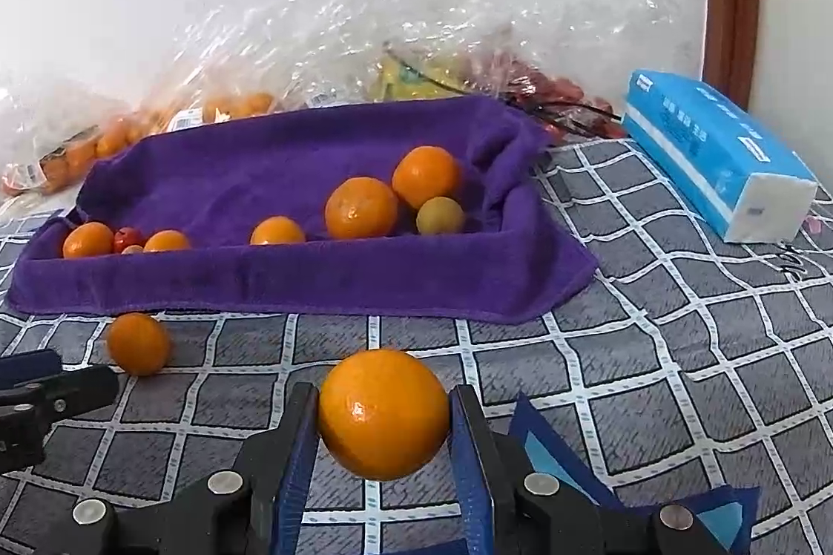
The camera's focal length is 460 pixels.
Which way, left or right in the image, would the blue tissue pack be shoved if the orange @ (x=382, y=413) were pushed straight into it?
right

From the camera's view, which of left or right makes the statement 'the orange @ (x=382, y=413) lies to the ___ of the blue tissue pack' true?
left

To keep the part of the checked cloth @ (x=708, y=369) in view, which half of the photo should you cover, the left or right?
left

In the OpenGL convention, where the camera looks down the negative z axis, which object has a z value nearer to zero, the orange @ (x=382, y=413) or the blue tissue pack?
the orange

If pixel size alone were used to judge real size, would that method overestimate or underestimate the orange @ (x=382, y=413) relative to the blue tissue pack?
overestimate

